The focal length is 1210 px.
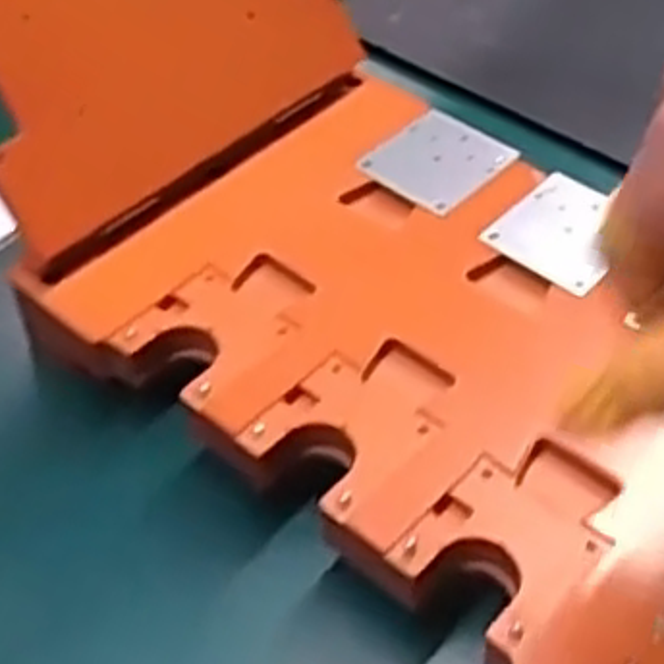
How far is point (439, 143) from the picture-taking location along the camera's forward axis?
1.498ft

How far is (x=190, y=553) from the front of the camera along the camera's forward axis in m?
0.391

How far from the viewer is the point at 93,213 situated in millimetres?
415

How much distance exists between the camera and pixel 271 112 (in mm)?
464

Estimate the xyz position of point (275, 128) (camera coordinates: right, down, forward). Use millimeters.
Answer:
(-22, -80, 467)

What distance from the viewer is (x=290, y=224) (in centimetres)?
43.1

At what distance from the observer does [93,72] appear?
41.9 centimetres

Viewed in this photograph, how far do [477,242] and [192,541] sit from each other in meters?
0.138

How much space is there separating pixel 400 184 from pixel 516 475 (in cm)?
13.4

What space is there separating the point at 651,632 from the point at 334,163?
20.7cm

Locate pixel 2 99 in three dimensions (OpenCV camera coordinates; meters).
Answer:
(-0.109, -0.077, 0.398)

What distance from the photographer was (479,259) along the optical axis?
41.7 cm

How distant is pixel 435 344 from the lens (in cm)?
39.4

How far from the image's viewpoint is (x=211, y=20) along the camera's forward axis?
44.8cm

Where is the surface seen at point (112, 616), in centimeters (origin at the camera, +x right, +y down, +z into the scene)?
(-6.7, 8.6, 38.4)

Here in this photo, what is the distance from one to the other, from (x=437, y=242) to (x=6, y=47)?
162 mm

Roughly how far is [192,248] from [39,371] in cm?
6.9
